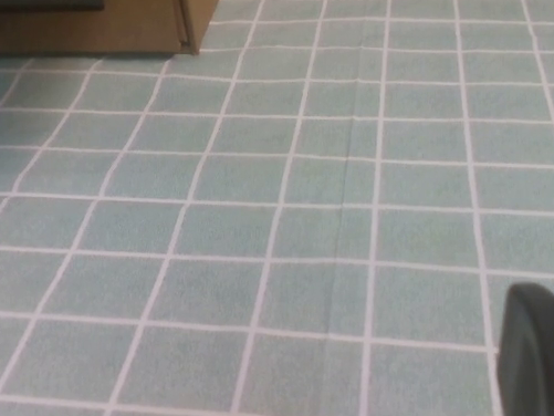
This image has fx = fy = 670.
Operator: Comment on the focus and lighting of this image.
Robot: The lighting is soft and fairly even, and the image is slightly blurry.
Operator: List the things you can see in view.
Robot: A blue-green surface with a white grid, part of a brown box-like object, and a dark rounded shape at the right edge.
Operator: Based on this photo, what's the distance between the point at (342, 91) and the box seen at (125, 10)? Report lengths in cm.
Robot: It's about 14.8 cm.
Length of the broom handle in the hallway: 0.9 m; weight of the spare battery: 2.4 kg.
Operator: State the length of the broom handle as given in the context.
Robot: The broom handle is given as 0.9 m long.
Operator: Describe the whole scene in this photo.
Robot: A pale blue-green surface with a grid of white lines fills most of the view. Part of a brown, box-like object with a dark area on it sits at the top left. A dark, rounded shape, probably part of the gripper, pokes in at the lower right edge.
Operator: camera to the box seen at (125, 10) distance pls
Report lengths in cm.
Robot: Estimated at 43.1 cm.
